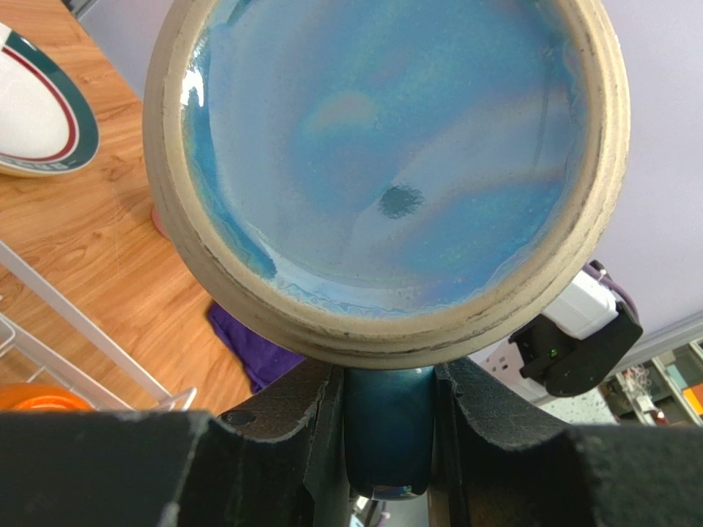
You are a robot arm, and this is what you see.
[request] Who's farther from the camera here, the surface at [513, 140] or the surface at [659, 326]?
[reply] The surface at [659, 326].
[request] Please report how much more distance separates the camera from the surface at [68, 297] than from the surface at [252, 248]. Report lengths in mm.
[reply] by 396 millimetres
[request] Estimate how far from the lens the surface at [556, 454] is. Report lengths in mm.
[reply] The depth is 39 millimetres.
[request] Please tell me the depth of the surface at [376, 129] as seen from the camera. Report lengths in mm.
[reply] The camera is 93 millimetres from the surface at [376, 129].
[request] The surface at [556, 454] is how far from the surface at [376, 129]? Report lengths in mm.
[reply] Just about 70 millimetres.
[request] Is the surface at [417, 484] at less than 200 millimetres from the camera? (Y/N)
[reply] Y
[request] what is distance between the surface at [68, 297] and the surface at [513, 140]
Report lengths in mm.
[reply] I'd say 512 millimetres.
